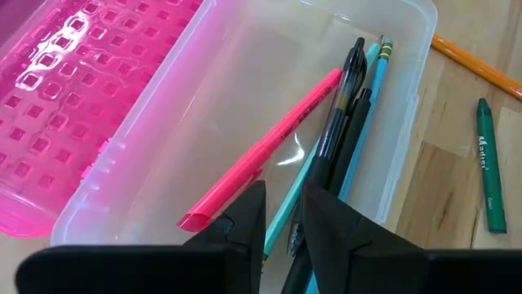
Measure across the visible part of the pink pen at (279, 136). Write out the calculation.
True size ≈ 13.5 cm
Edge pixels: (186, 230), (341, 74)
Size in the image = √((341 − 186)² + (230 − 74)²) = 220 px
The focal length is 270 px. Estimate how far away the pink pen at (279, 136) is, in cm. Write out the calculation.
Distance = focal length × true size / size in the image = 270 × 13.5 / 220 = 16.6 cm
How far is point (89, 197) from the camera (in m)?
0.118
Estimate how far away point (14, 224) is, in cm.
14.6
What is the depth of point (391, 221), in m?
0.155
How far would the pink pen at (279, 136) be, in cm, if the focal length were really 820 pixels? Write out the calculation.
Distance = focal length × true size / size in the image = 820 × 13.5 / 220 = 50.3 cm
